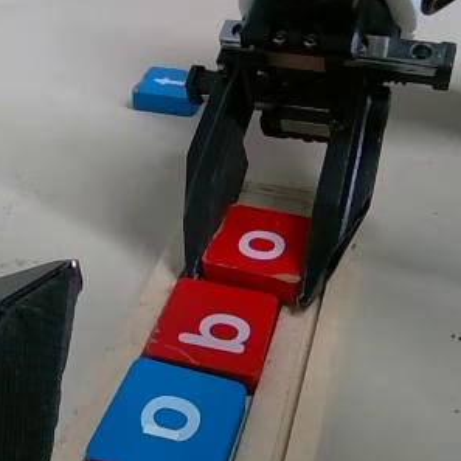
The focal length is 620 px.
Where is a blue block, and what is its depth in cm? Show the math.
Location: (171, 422)
Edge pixels: (108, 407), (235, 442)
Size in pixels = √((235 − 108)² + (442 − 407)²) = 132 px
Real size ≈ 2.8 cm
Distance from the camera = focal length × real size ÷ size in pixels = 620 × 2.8 ÷ 132 = 13.2 cm
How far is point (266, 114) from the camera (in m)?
0.215
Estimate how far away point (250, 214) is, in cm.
18.8
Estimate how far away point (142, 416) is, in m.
0.131
